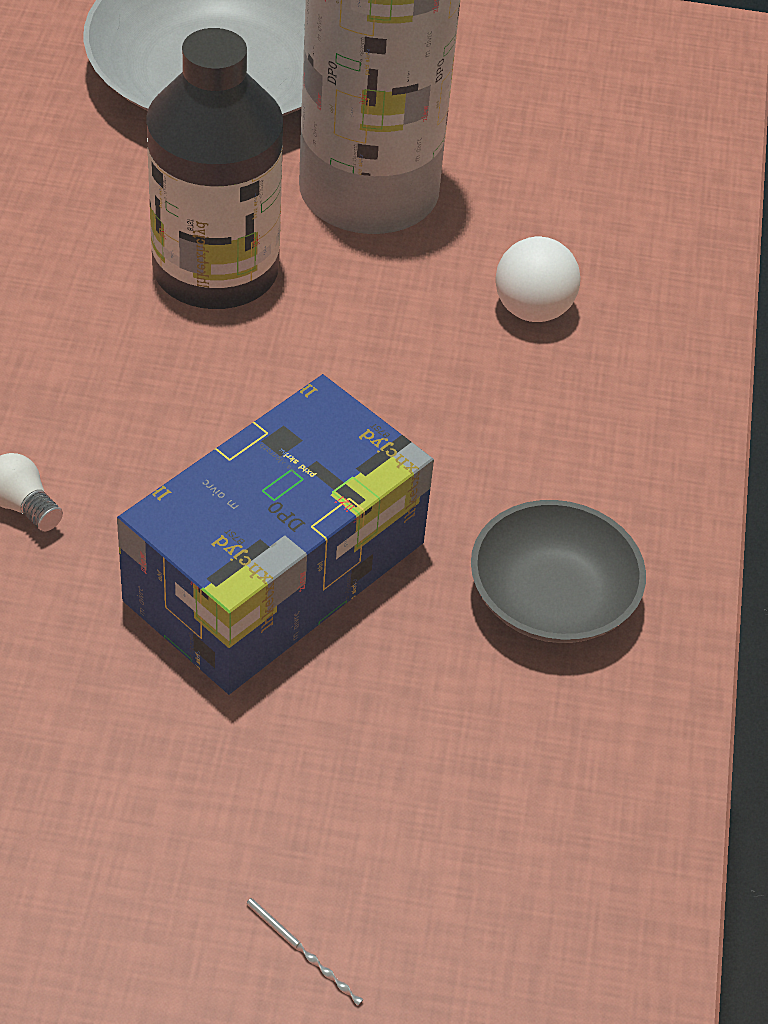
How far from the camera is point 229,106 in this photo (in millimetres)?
930

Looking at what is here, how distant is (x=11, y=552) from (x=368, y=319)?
22.6cm

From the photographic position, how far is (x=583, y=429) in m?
0.972

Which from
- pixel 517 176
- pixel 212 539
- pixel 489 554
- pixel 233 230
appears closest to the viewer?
pixel 212 539

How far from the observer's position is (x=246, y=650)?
2.779 ft

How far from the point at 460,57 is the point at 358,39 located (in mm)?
205

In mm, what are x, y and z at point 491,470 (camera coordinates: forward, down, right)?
(952, -20, 51)

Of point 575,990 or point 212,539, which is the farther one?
point 212,539

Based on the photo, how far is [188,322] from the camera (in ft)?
3.286

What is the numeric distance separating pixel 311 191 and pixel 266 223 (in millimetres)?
76

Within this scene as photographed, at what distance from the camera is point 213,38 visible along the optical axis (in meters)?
0.927

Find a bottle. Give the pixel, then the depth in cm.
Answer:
(215, 177), 94.1 cm

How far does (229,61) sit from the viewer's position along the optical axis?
3.010 feet

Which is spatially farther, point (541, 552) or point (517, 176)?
point (517, 176)

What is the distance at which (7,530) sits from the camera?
2.988ft

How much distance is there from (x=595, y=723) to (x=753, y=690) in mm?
1173

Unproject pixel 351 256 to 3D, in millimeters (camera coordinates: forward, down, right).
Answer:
(1039, -133, -17)

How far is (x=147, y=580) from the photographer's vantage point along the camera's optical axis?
856mm

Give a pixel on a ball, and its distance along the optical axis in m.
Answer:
[537, 279], 0.985 m
